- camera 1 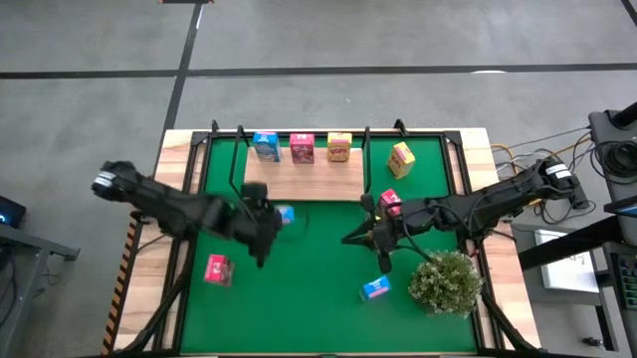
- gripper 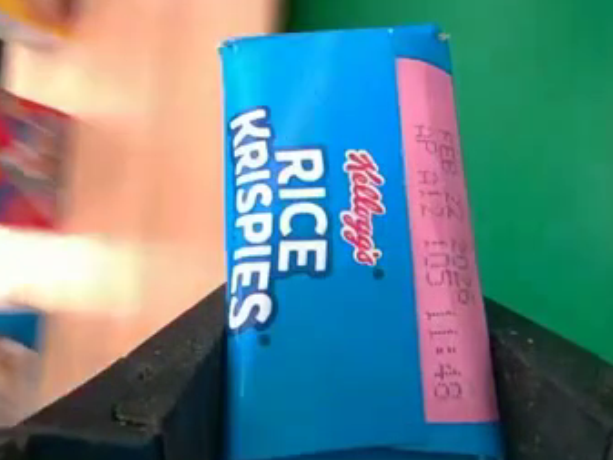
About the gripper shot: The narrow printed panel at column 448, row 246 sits 3in from the camera.
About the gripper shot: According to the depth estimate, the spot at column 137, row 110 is 13in from the camera.
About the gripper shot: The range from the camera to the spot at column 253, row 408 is 3in.
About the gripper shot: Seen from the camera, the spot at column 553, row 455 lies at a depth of 3in.
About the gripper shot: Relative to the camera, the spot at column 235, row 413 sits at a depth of 3in.
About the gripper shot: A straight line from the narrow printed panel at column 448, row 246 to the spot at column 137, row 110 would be 11in long.
